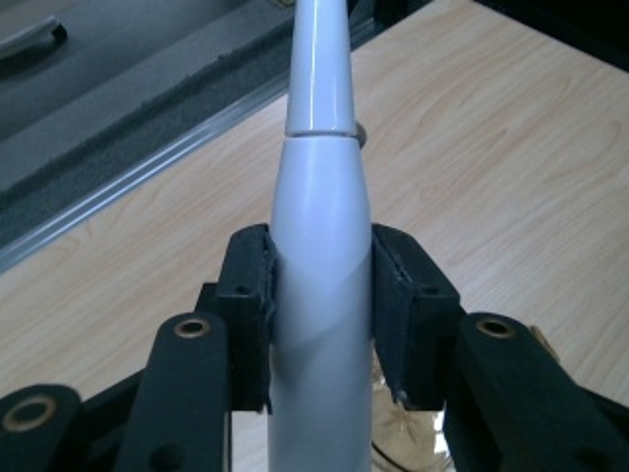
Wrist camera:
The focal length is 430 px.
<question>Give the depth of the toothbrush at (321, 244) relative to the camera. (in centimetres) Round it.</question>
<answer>Approx. 9 centimetres</answer>
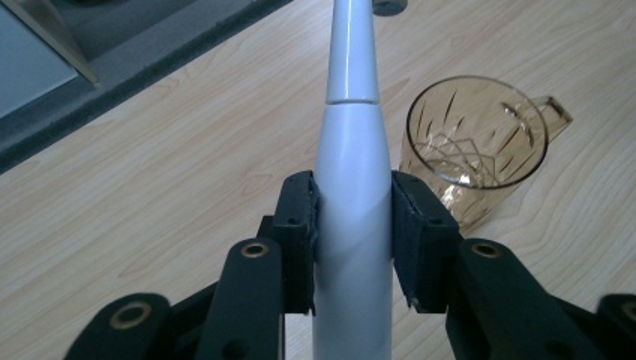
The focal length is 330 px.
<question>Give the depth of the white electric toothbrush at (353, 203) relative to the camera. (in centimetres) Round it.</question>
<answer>Approx. 9 centimetres</answer>
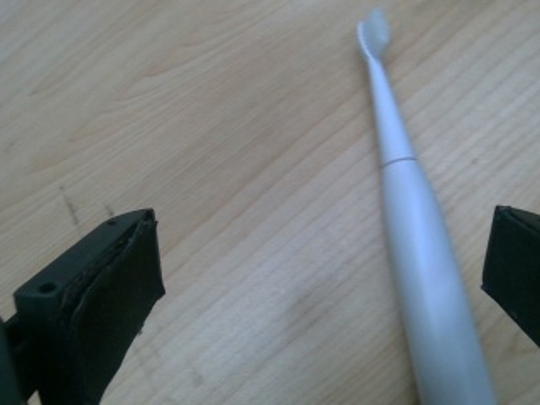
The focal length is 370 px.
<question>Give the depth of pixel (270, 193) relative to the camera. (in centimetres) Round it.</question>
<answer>Approx. 19 centimetres</answer>
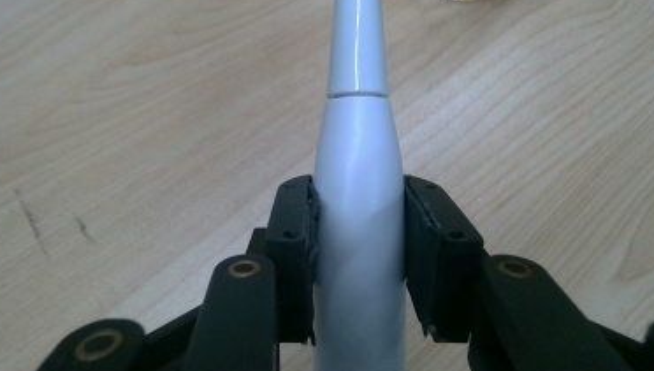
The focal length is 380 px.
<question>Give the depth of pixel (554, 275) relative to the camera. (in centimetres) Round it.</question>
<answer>Approx. 17 centimetres</answer>
